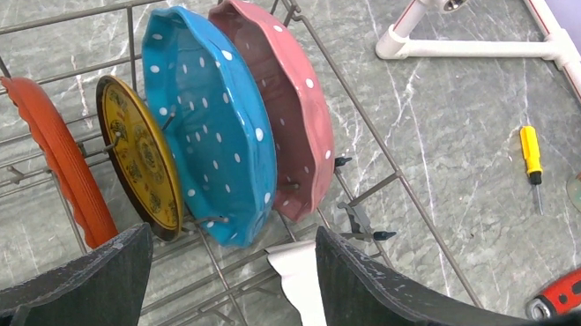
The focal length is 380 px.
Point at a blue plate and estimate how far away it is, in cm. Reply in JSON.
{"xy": [199, 84], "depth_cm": 29.4}
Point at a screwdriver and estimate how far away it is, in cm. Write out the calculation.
Location: (532, 152)
Edges: (527, 126), (541, 214)
Apparent size = √((541 - 527)² + (214 - 126)²) = 89 px
Real size ≈ 14.0 cm
Distance = focal length × real size / apparent size = 380 × 14.0 / 89 = 59.8 cm
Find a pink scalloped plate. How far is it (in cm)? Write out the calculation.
Location: (274, 57)
Edges: (247, 1), (317, 204)
Apparent size = √((317 - 247)² + (204 - 1)²) = 215 px
Real size ≈ 15.8 cm
Distance = focal length × real size / apparent size = 380 × 15.8 / 215 = 27.9 cm
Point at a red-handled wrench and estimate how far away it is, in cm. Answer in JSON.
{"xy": [578, 284], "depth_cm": 50.0}
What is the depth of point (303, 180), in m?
0.28
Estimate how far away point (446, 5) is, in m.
0.45
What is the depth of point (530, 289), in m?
0.50
